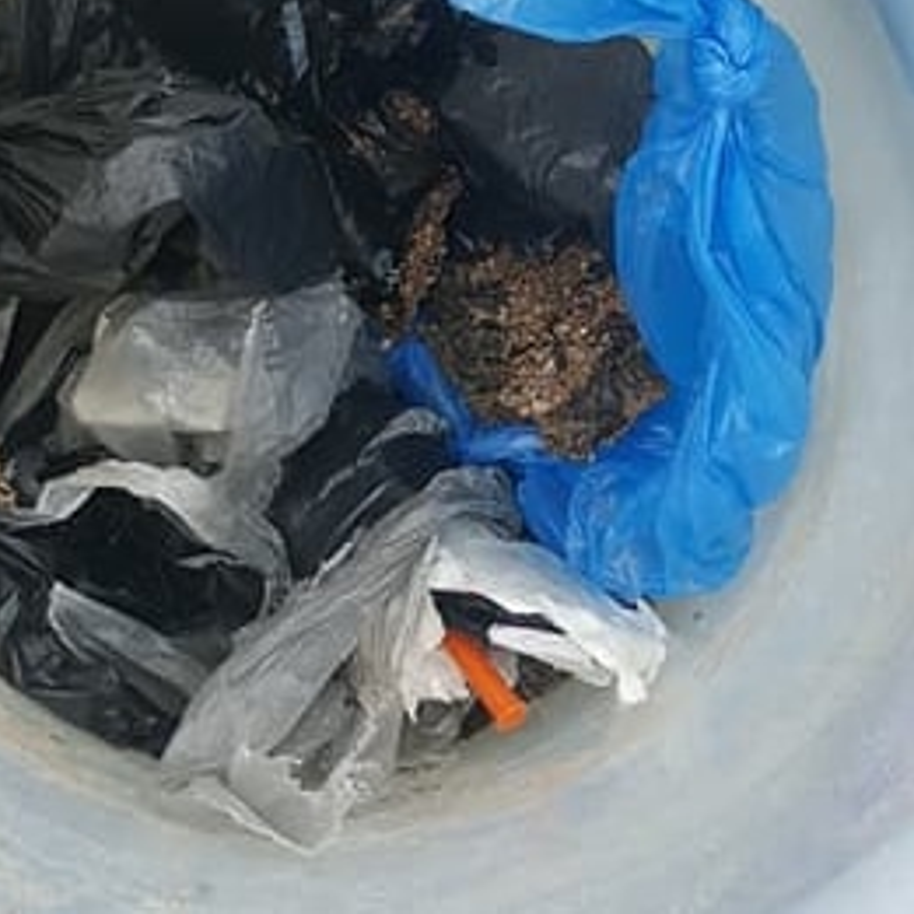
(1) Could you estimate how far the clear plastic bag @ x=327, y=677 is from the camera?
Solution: 967 millimeters.
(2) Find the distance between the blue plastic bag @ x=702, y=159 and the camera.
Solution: 923 millimeters.
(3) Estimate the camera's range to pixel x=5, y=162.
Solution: 942 millimeters.
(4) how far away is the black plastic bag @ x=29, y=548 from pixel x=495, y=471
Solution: 123 millimeters.
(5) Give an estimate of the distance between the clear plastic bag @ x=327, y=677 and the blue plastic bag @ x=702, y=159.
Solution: 165 millimeters.
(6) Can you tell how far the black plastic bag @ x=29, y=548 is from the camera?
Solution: 976 millimeters.
